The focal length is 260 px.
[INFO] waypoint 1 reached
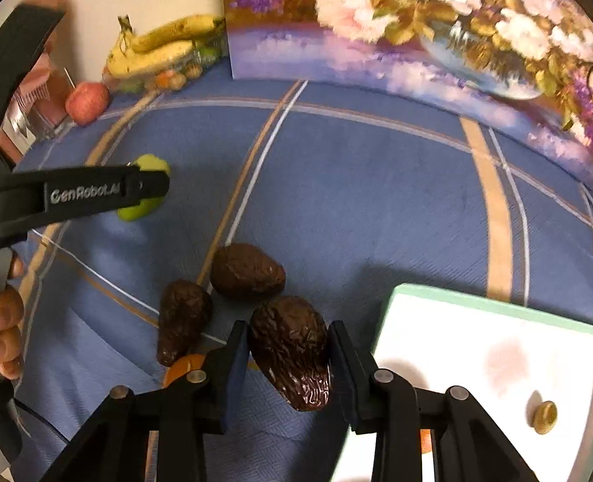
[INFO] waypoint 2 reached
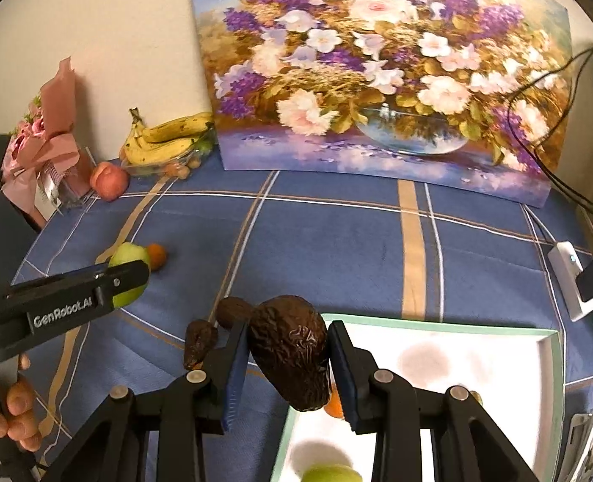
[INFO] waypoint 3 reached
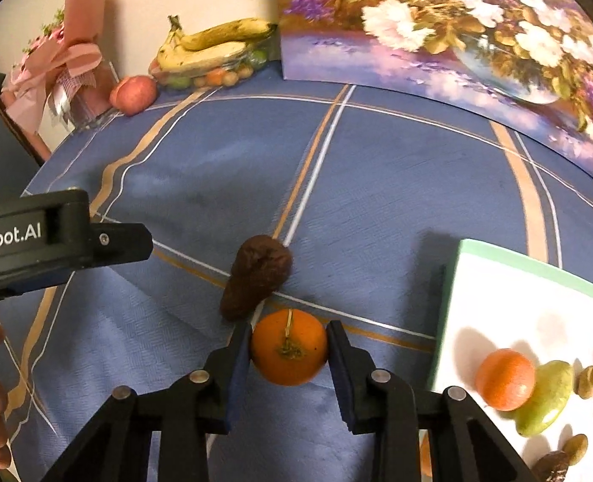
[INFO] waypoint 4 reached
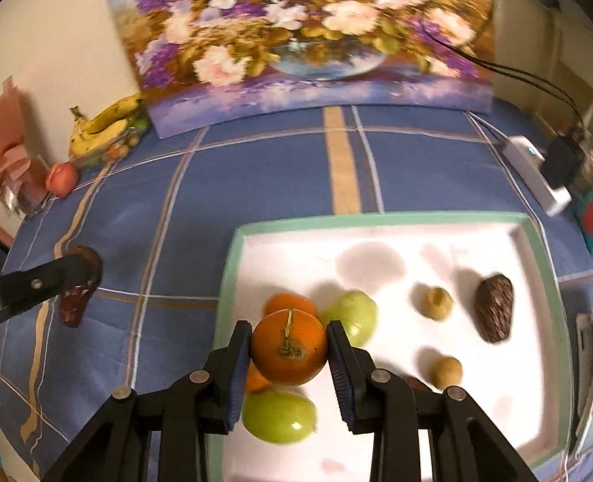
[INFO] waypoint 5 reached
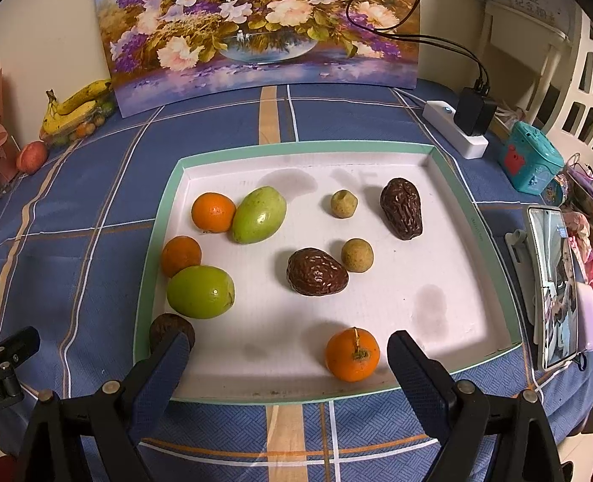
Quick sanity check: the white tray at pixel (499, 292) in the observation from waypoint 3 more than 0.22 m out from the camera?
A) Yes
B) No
B)
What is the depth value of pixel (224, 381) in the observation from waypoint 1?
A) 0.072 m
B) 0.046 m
A)
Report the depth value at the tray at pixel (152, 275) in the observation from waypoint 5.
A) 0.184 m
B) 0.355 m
A)
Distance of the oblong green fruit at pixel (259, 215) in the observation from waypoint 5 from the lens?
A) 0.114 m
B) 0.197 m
B)
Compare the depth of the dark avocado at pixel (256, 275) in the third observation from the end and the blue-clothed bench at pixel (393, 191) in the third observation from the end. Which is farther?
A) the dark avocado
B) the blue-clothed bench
B)
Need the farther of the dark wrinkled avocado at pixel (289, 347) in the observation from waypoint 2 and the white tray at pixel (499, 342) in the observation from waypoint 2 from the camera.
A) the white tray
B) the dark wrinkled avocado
A)
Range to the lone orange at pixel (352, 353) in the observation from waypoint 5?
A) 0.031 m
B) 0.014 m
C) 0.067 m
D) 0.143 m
D)
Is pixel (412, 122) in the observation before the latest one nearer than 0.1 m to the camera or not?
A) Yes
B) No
B)
